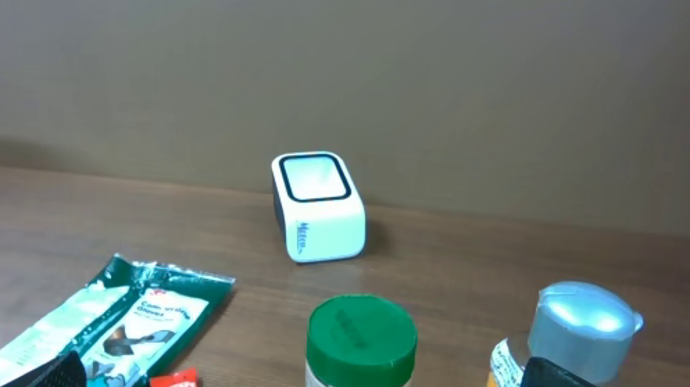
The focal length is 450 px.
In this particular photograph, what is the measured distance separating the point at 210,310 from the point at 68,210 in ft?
1.09

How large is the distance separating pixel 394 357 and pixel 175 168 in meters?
0.53

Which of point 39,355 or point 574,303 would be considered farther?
point 39,355

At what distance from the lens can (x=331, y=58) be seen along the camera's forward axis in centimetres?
57.7

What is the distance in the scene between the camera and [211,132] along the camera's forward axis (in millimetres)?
643

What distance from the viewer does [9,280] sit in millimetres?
423

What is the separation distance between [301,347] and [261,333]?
0.128ft

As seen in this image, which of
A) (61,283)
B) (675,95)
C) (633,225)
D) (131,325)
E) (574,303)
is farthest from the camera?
(633,225)

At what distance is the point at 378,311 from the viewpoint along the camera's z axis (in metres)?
0.28

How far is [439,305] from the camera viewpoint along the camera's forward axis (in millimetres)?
433

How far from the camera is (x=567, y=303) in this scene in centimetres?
18.7

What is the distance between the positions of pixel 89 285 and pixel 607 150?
1.962ft

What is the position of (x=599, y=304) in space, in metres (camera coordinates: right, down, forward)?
(0.101, 0.044, 0.187)

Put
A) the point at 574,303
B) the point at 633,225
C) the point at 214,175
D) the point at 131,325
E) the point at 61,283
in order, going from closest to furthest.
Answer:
the point at 574,303
the point at 131,325
the point at 61,283
the point at 633,225
the point at 214,175

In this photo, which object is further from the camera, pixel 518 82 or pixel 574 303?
pixel 518 82

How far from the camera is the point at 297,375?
33.7 centimetres

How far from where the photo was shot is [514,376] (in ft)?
0.65

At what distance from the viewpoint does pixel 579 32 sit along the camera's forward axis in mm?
524

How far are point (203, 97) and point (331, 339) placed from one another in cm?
46.7

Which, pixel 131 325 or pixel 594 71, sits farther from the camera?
pixel 594 71

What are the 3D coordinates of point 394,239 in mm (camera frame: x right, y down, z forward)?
(59, 56, 554)

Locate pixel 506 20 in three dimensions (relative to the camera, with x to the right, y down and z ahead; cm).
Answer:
(17.8, -19.4, 53.0)

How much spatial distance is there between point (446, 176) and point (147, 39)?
447mm
